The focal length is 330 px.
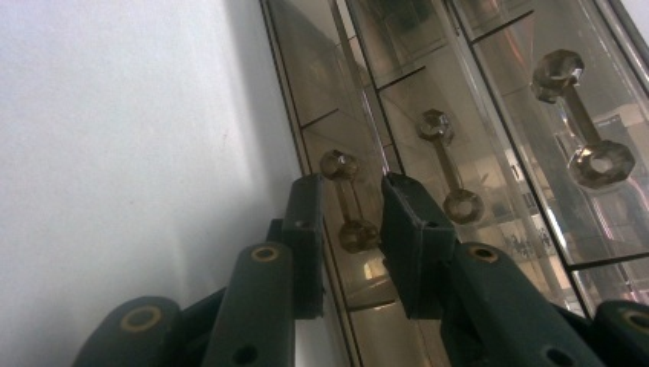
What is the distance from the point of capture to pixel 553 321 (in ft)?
0.156

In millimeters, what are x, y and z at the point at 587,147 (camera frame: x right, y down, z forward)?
(65, -9, 82)

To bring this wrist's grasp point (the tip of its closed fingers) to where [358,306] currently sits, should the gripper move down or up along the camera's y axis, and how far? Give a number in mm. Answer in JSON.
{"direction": "down", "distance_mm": 35}

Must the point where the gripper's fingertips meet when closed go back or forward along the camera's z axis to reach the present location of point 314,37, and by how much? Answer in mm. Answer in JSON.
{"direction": "forward", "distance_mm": 22}

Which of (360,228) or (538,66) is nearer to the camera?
(538,66)

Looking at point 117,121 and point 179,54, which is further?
point 179,54

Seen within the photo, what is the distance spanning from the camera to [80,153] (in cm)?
6.4

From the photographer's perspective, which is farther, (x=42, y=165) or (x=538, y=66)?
(x=538, y=66)

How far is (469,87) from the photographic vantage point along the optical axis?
0.101 meters

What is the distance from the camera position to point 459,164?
101 millimetres

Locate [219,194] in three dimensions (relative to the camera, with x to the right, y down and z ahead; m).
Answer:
(-0.028, 0.003, 0.091)

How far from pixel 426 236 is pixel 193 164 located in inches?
2.37

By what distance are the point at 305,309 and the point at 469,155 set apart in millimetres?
66

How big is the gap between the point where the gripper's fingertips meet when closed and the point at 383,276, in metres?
0.027

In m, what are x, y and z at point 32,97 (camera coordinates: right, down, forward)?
(-0.054, -0.016, 0.061)

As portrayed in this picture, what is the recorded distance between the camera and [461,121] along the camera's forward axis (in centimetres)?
10.1

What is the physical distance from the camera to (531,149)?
9.1 cm

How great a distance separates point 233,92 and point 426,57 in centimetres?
6.5

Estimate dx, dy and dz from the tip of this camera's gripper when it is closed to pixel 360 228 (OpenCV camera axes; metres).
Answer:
(0.003, 0.009, 0.000)

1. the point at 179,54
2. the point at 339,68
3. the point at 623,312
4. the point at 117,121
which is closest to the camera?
the point at 623,312

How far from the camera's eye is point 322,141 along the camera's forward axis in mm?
126

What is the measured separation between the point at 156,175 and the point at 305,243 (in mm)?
38

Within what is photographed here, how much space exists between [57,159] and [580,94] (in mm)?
119

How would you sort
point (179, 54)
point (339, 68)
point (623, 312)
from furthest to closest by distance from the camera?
1. point (339, 68)
2. point (179, 54)
3. point (623, 312)

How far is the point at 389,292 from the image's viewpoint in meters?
0.108

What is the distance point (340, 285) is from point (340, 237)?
0.017 m

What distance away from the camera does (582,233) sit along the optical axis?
85mm
